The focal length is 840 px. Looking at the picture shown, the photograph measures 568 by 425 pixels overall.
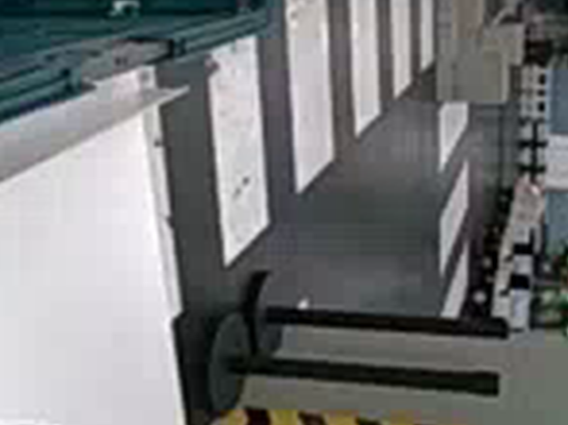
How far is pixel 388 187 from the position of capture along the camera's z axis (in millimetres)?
5041

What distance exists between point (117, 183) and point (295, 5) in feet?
8.88

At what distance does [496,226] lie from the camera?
11098 mm

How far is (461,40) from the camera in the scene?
6811mm

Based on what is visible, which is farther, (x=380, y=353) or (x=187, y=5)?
(x=380, y=353)

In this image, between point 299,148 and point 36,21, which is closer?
point 36,21

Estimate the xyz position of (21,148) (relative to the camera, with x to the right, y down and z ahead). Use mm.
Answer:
(-150, -37, 503)

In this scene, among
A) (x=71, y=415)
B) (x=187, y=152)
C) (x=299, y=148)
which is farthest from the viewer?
(x=299, y=148)

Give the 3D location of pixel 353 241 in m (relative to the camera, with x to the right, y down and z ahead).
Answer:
(0.368, 0.147, 4.302)

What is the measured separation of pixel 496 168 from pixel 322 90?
30.468 feet

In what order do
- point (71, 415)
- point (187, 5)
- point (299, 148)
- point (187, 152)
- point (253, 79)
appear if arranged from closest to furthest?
point (187, 5), point (71, 415), point (187, 152), point (253, 79), point (299, 148)

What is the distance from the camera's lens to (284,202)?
10.710ft

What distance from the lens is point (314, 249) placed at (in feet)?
12.05

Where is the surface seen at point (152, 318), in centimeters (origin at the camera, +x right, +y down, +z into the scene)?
(-10.1, 8.4, 68.2)

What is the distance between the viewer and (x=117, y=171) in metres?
0.62

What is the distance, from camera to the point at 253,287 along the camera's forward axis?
9.816 ft

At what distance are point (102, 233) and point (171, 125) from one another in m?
1.75

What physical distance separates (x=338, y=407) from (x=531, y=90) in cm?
1179.1

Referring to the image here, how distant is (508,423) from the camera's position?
8.595 feet

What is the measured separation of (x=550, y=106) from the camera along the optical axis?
1352.2 centimetres

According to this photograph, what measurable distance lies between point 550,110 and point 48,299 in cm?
1389.3

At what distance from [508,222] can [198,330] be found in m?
9.09
